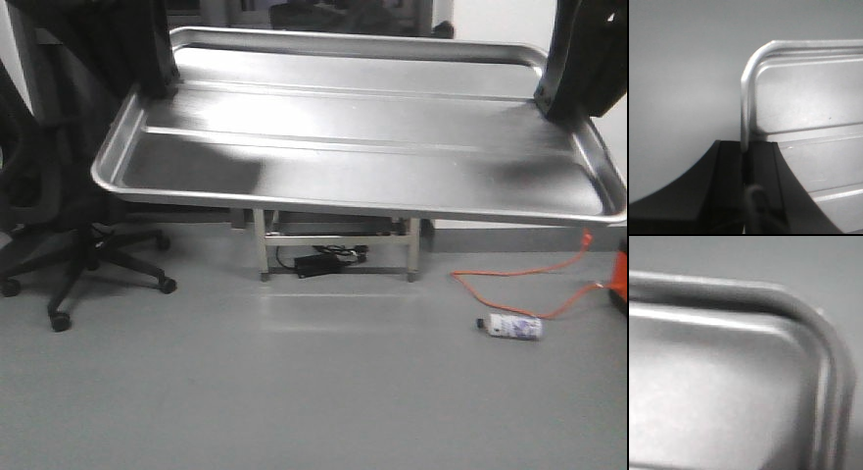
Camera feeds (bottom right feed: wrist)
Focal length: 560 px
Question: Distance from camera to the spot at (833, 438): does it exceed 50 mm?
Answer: yes

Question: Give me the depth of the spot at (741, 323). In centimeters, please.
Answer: 12.0 cm

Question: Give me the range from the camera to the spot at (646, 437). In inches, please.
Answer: 5.2 in

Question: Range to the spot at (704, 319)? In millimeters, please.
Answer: 120 mm

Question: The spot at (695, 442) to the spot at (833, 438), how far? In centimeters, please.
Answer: 3.2 cm

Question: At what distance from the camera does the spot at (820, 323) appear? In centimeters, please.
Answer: 12.1 cm

